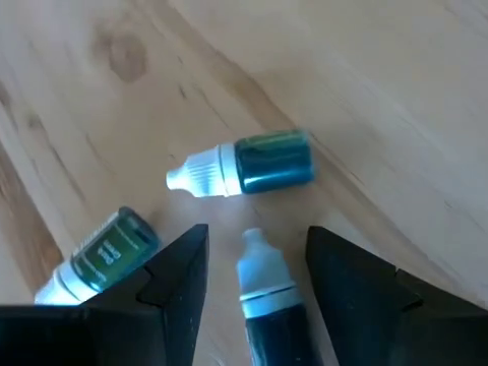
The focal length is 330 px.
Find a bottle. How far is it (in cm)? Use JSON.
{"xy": [260, 164], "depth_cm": 10.3}
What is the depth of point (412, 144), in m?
0.115
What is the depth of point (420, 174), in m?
0.112
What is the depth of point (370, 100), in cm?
12.3
